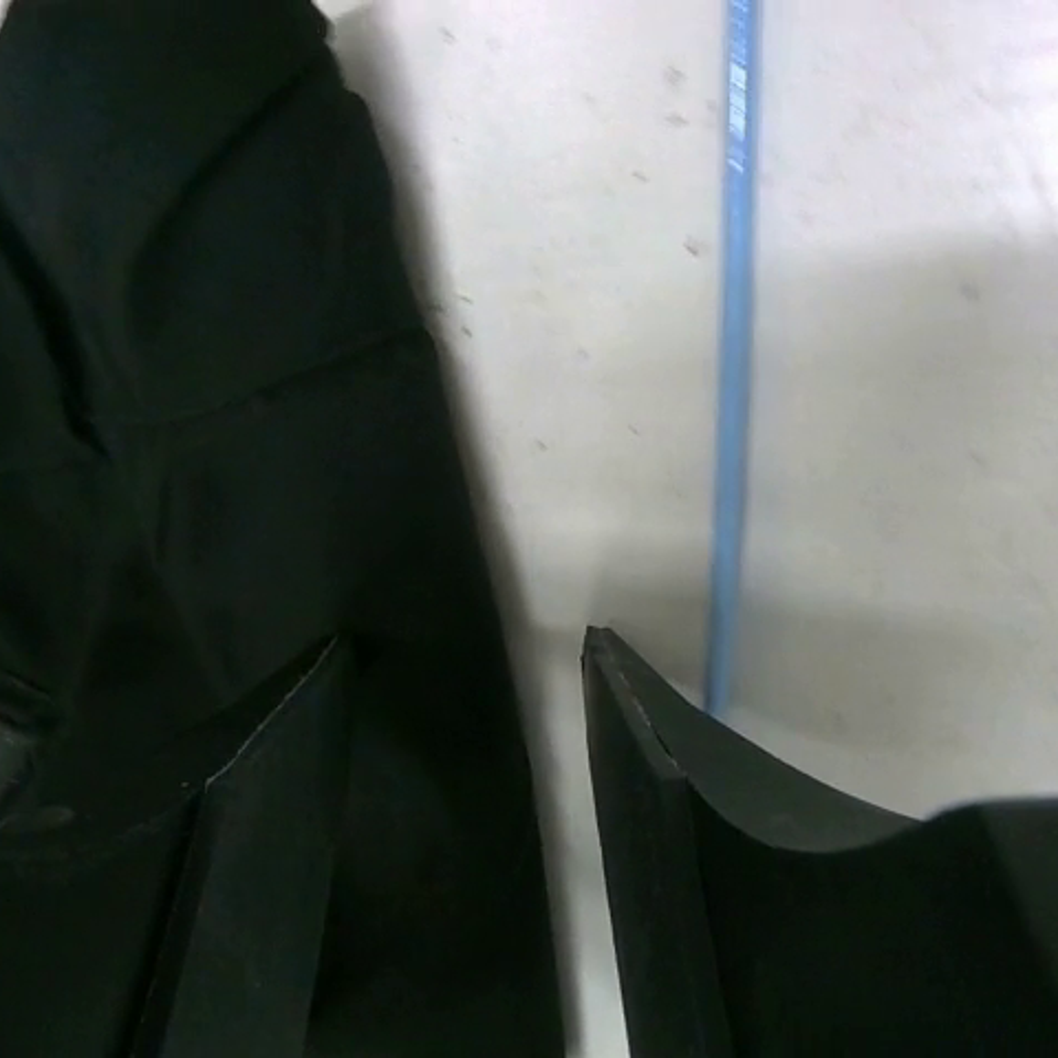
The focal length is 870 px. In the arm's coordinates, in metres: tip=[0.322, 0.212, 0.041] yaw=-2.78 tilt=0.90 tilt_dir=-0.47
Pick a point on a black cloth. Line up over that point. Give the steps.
Black cloth: at (150, 424)
Spot straight below the gripper: (505, 632)
Offset right in the picture ≈ -0.052 m
Offset up in the picture ≈ 0.038 m
Picture right, in the arm's axes = (cos(yaw), sin(yaw)) = (cos(-2.78), sin(-2.78)) = (-0.935, -0.354)
Picture up, in the arm's axes = (-sin(yaw), cos(yaw)) = (0.354, -0.935)
Move = offset right × picture right + offset up × picture up = -0.052 × (-0.935, -0.354) + 0.038 × (0.354, -0.935) = (0.062, -0.017) m
Goal = tip + move = (0.322, 0.212) + (0.062, -0.017) = (0.384, 0.195) m
Distance to move = √(0.062² + (-0.017)²) = 0.064 m
Lined up before the move (within 0.02 m)? 0.064 ≥ 0.02, so no
